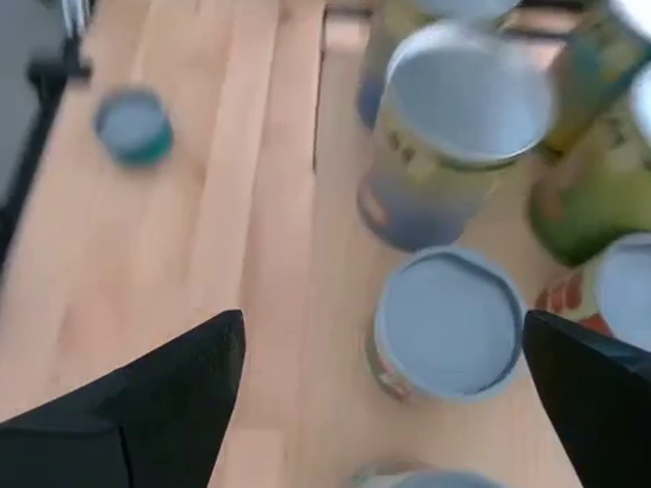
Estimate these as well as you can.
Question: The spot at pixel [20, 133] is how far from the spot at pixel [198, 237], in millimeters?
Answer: 202

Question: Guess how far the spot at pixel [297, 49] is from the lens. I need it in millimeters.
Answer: 497

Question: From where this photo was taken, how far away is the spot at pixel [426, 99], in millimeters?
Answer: 177

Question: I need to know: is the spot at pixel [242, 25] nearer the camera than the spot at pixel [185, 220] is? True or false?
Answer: false

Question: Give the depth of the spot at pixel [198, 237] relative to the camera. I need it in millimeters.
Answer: 408

